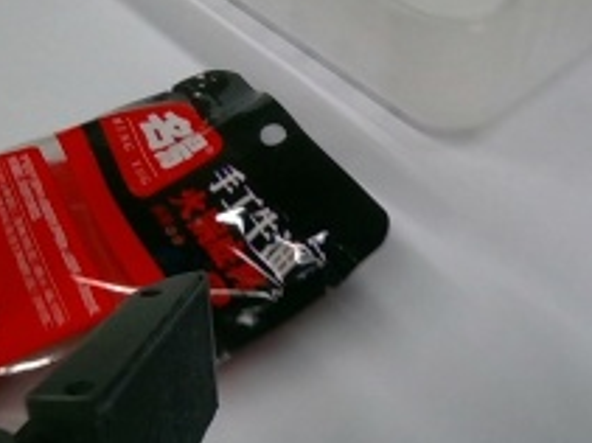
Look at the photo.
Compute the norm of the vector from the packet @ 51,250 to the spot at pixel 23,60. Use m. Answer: 0.13 metres
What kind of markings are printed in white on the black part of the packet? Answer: Chinese characters
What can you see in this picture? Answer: A shiny red and black packet with Chinese writing lies on a white surface, with a clear plastic container behind it and part of a dark gripper in front.
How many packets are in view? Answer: One
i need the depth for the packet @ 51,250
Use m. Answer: 0.18 metres
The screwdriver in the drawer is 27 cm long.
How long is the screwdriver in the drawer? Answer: 27 cm
